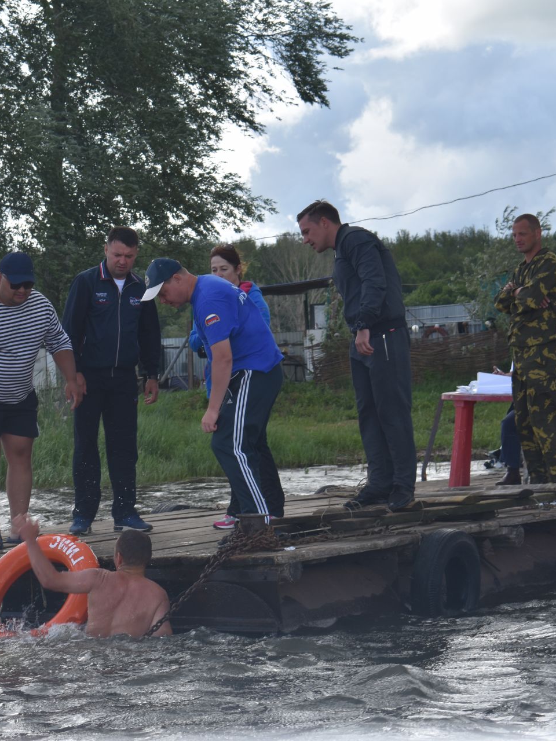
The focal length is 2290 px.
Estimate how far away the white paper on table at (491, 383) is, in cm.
1901.6
